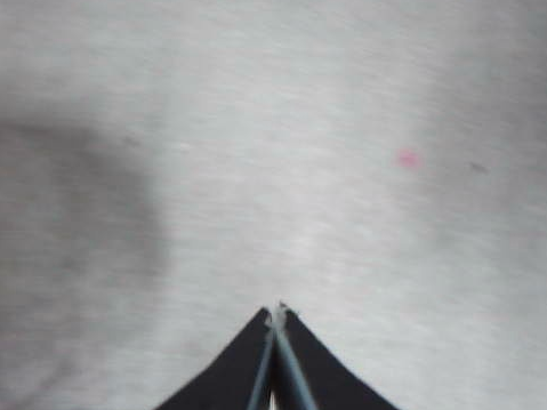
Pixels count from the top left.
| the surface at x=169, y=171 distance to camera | 0.301 meters |
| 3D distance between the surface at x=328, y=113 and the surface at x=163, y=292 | 0.138 meters |
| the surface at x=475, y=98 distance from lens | 0.283 meters |
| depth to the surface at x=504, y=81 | 0.283 meters |
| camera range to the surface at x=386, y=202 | 0.280 meters |
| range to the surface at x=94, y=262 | 0.297 meters |
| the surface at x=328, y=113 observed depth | 0.293 meters |
